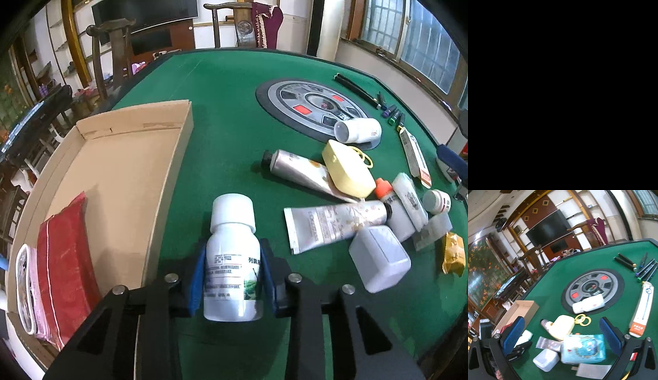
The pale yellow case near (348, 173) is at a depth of 129 millimetres.
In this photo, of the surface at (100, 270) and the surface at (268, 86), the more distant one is the surface at (268, 86).
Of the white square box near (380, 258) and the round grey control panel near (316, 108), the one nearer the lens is the white square box.
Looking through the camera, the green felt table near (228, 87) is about 276 millimetres away.
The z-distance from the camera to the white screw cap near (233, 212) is 111 millimetres.
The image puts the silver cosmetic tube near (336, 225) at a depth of 125 millimetres.
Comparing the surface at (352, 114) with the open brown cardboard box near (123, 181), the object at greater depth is the surface at (352, 114).
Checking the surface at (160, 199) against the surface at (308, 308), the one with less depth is the surface at (308, 308).
